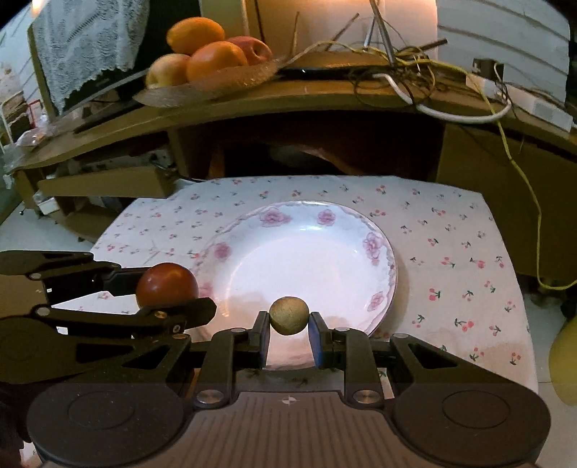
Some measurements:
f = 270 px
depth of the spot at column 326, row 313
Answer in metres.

Depth: 0.220 m.

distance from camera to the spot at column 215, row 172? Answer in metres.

Around 0.438 m.

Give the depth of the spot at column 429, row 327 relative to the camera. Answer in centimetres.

Around 19.7 cm.

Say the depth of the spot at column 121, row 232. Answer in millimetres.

I'd say 359 mm.

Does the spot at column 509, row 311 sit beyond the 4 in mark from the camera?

Yes.

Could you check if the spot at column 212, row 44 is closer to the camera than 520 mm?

Yes.

